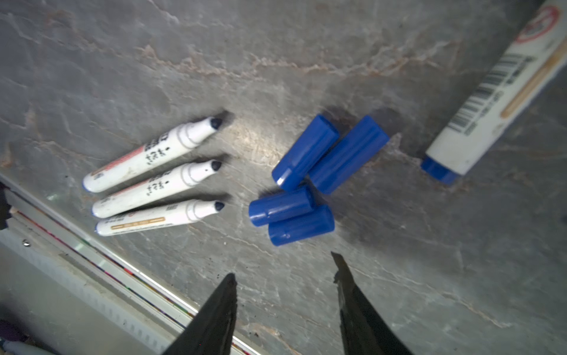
From the image, the width of the cap near [319, 135] is estimated at 1.2 cm.
Along its longest axis, the cap near [319, 135] measures 3.5 cm.
The cap near [319, 135] has a depth from the camera of 8.2 cm.
